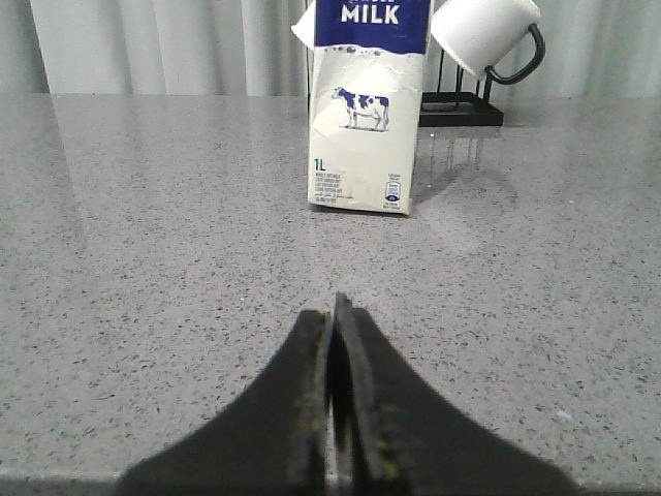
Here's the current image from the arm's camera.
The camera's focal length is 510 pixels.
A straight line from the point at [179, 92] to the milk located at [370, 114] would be 50 cm long.
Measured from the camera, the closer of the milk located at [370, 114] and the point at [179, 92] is the milk located at [370, 114].
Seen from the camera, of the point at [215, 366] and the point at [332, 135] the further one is the point at [332, 135].
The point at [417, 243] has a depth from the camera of 33 cm.
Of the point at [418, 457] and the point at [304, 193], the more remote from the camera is the point at [304, 193].
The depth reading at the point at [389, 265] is 30 cm.
